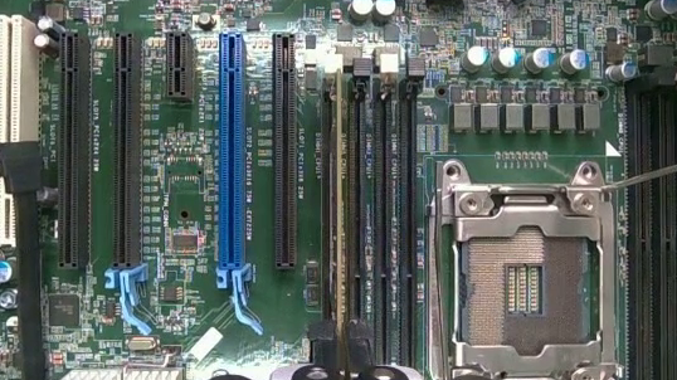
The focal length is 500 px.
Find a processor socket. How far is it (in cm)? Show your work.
Location: (529, 278)
Edges: (453, 288), (614, 285)
Apparent size = √((614 − 453)² + (288 − 285)²) = 161 px
Physical size ≈ 6.6 cm
Depth = focal length × physical size ÷ apparent size = 500 × 6.6 ÷ 161 = 20.5 cm
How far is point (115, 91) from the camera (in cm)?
19.1
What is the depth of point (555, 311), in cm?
19.6
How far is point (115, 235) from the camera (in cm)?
19.0
